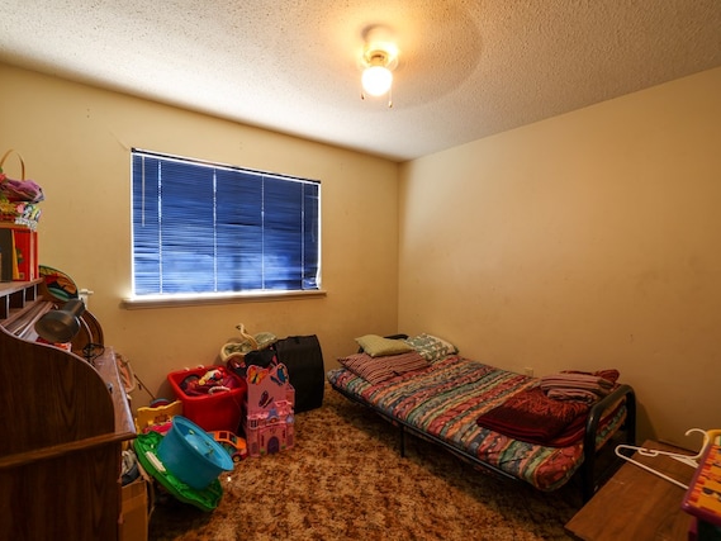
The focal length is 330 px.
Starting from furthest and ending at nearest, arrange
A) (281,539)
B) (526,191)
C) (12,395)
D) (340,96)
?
(526,191)
(340,96)
(281,539)
(12,395)

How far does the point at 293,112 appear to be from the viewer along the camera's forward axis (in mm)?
2588

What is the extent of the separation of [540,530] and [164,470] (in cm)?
190

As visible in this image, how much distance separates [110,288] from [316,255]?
171 cm

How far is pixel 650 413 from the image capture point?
2196 millimetres

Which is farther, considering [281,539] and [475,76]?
[475,76]

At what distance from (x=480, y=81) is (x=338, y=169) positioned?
1.66 m

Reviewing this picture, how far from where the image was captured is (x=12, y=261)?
1.34 meters

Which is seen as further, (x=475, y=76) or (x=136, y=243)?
(x=136, y=243)

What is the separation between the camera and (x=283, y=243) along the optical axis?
10.4ft

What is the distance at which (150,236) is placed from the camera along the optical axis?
8.25 ft

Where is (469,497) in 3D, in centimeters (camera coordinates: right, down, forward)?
(61, 128, 187)

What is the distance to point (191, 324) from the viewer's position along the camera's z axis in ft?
8.67

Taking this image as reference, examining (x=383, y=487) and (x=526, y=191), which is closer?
(x=383, y=487)

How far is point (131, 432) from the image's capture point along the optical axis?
0.98m

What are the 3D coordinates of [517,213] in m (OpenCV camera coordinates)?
(1.36, -0.49, 2.87)

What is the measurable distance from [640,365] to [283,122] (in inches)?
127

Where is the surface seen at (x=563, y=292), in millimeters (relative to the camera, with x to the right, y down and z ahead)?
(1593, 169, 2602)

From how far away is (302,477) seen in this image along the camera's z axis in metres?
2.02

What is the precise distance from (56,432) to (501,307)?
297 cm

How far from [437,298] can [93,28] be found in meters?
3.26

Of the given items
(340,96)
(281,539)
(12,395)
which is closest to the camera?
(12,395)

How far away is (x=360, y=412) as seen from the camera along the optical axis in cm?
291
